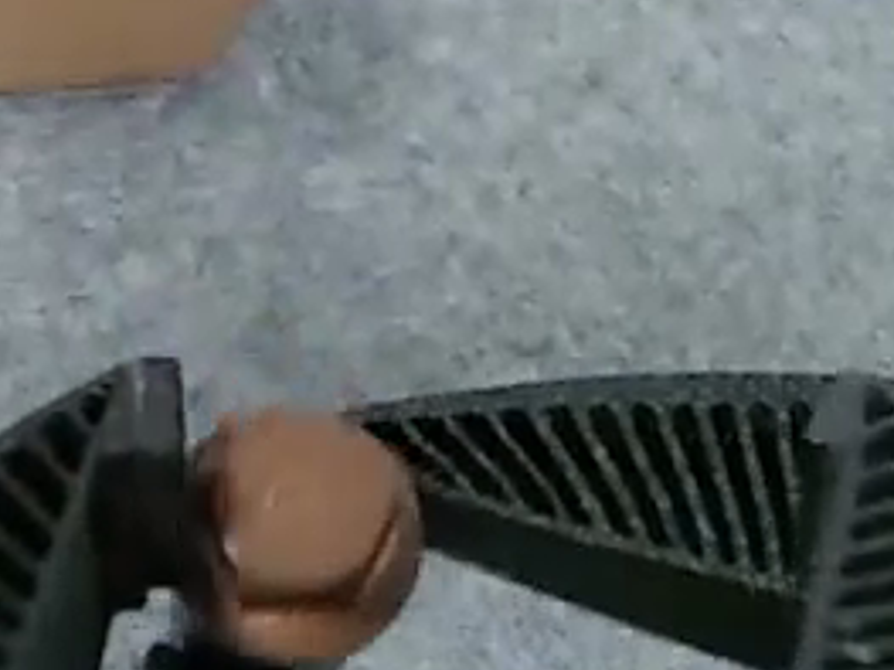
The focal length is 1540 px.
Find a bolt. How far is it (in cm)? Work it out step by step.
Position in the image: (300, 539)
Opposite edges: (274, 664), (328, 412)
Apparent size = sqrt((328 - 274)^2 + (664 - 412)^2) = 258 px
Real size: about 2.1 cm
Depth = focal length * real size / apparent size = 1540 * 2.1 / 258 = 12.5 cm
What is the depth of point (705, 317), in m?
0.337
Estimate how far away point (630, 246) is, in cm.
34.3
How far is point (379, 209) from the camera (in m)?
0.330
